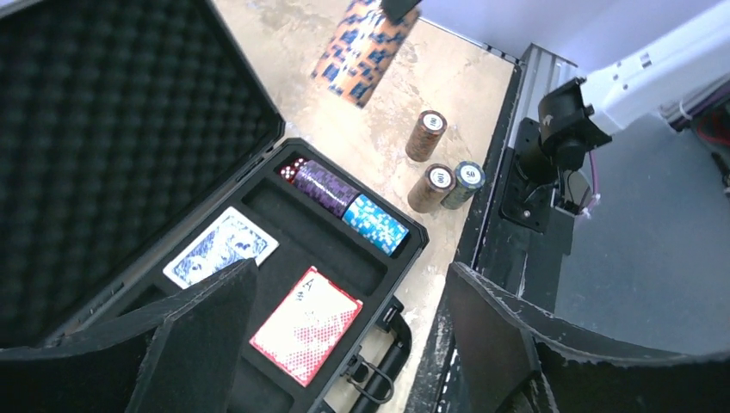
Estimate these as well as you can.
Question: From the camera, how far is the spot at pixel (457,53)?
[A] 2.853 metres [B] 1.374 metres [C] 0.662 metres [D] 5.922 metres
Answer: [C]

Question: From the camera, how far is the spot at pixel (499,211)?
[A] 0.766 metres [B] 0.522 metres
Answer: [B]

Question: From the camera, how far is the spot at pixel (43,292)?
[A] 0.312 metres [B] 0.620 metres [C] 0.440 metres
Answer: [A]

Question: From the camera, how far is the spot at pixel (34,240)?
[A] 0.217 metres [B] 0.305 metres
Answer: [B]

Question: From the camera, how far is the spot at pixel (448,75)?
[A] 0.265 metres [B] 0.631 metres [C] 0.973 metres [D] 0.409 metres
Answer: [B]

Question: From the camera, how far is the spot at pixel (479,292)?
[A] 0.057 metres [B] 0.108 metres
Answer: [B]

